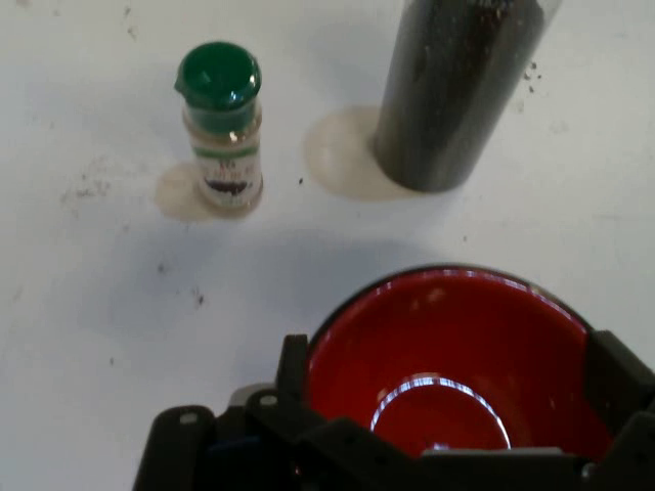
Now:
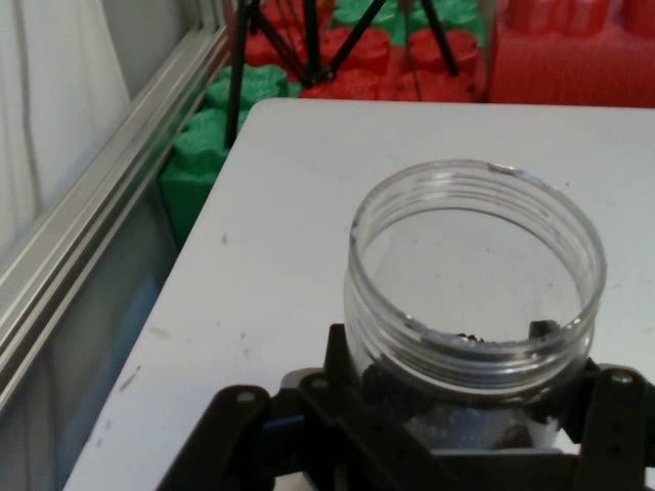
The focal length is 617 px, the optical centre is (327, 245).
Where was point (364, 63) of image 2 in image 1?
out of view
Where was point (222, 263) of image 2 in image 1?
out of view
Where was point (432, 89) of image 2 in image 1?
out of view
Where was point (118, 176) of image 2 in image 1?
out of view
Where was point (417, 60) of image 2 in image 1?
out of view
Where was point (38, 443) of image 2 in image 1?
out of view
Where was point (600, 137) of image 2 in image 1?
out of view
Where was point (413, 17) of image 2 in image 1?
out of view
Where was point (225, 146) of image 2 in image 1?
out of view
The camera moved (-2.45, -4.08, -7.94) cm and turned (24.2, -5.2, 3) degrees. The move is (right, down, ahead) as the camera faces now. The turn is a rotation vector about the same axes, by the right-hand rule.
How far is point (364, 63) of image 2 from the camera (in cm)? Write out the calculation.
Same point in image 1: out of view, so can't triangulate
Depth by eye ≈ 105.9 cm
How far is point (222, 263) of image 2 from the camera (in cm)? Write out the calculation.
Same point in image 1: out of view, so can't triangulate
Depth by eye ≈ 61.2 cm
